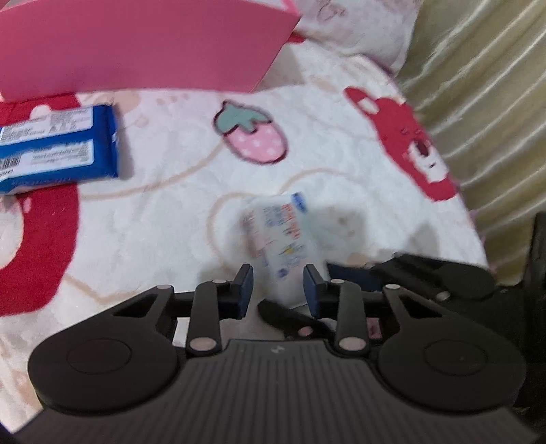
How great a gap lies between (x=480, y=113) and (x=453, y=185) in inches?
13.97

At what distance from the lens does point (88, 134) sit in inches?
5.76

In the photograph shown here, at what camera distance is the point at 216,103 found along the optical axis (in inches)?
8.94

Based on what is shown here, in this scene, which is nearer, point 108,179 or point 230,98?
point 108,179

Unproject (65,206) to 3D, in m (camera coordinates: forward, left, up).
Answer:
(0.135, 0.149, 0.003)

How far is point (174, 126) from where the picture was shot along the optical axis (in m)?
0.199

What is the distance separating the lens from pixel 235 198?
195mm

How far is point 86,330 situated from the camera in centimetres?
5.3

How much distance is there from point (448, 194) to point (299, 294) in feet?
1.107

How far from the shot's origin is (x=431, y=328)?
60 mm

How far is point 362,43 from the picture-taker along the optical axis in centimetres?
38.1

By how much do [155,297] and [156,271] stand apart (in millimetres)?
69

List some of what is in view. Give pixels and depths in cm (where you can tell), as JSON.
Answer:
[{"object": "white tissue pack", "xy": [280, 239], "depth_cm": 17.6}, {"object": "open pink box", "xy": [137, 44], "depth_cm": 15.1}, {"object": "blue snack packet", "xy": [55, 147]}]

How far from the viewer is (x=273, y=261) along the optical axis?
17.0cm

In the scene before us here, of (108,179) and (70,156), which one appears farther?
(108,179)

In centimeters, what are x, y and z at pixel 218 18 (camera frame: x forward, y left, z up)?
(15.3, 4.4, 14.9)

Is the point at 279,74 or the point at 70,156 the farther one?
the point at 279,74

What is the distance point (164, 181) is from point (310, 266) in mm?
121
